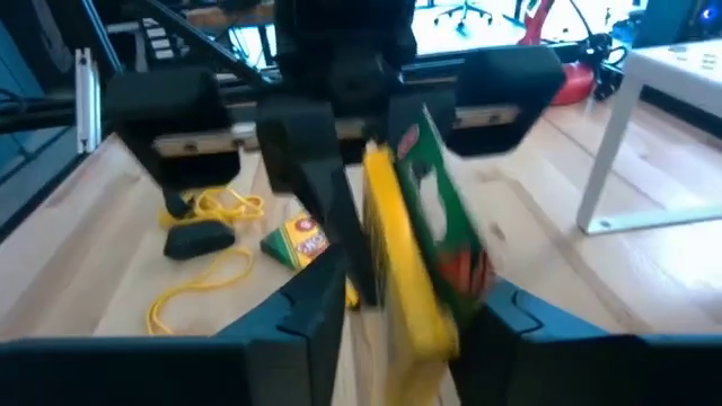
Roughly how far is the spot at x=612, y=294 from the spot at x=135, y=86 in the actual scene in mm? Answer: 290
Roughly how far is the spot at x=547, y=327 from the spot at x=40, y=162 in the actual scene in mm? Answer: 595
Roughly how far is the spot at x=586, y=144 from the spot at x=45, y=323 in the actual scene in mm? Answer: 507
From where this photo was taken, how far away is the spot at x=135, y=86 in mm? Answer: 133
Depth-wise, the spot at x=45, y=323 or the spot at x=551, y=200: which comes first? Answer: spot at x=45, y=323
